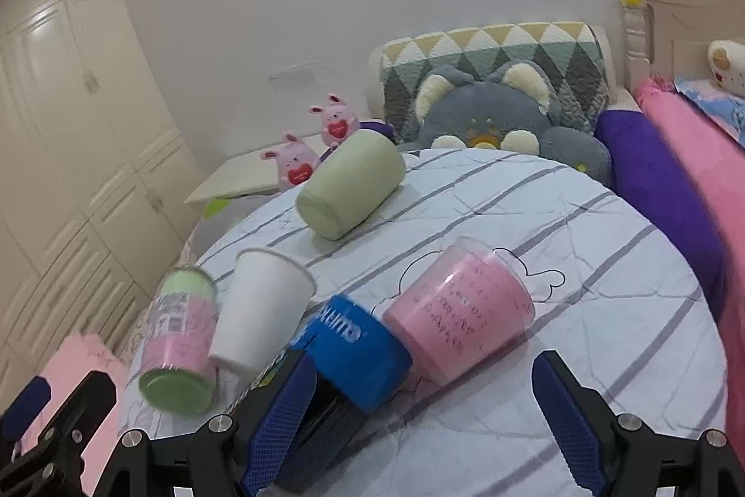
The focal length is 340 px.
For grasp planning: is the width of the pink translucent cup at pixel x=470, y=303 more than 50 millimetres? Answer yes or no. Yes
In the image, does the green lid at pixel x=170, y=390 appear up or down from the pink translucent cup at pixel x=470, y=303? Down
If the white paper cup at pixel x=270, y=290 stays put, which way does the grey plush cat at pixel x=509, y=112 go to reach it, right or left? Left
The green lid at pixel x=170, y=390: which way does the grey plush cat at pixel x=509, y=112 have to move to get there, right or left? Left
